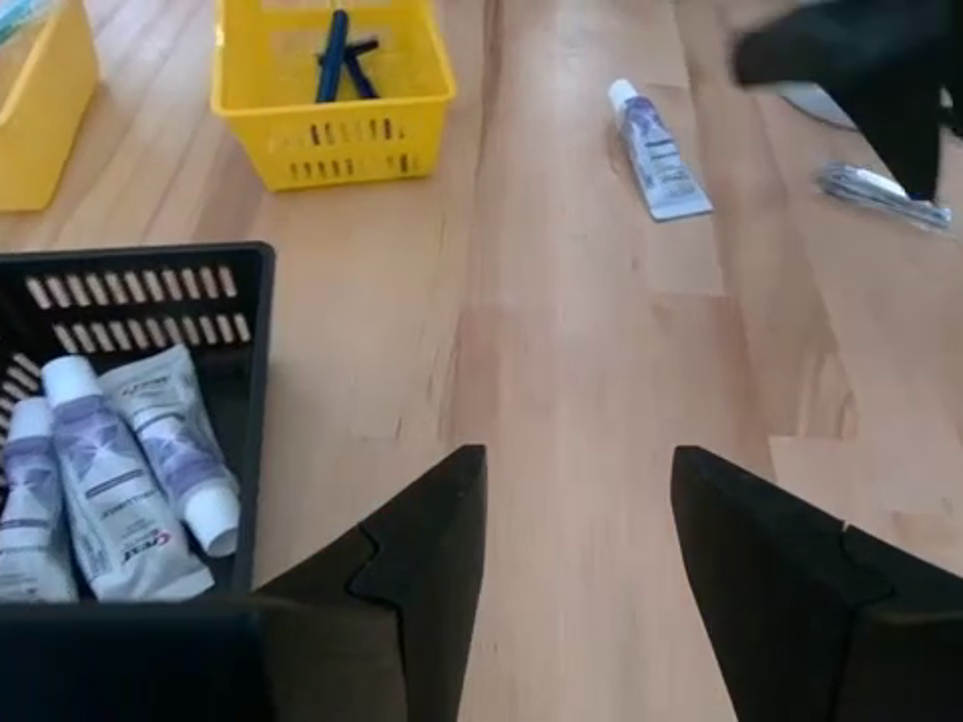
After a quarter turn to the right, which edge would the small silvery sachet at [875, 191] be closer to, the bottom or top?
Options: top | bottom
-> bottom
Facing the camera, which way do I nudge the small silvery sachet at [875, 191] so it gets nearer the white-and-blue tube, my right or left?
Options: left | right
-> right
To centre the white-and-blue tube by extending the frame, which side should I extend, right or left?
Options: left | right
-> right
